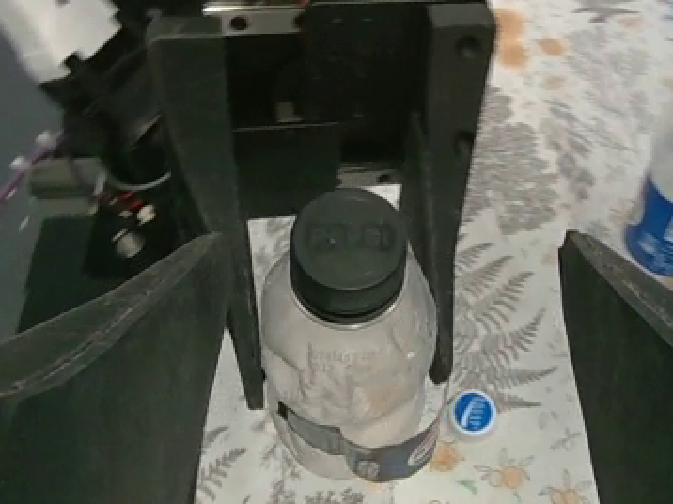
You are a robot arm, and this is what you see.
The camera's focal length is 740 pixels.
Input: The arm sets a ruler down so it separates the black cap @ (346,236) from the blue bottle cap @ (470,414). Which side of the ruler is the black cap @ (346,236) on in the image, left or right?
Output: left
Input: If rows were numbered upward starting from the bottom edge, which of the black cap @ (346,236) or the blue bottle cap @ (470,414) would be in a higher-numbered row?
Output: the black cap
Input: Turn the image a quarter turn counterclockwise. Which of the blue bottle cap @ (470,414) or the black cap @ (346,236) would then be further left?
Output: the black cap
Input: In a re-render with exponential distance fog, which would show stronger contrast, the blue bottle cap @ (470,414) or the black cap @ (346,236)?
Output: the black cap
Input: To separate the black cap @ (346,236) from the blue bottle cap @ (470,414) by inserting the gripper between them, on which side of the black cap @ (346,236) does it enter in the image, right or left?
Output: right
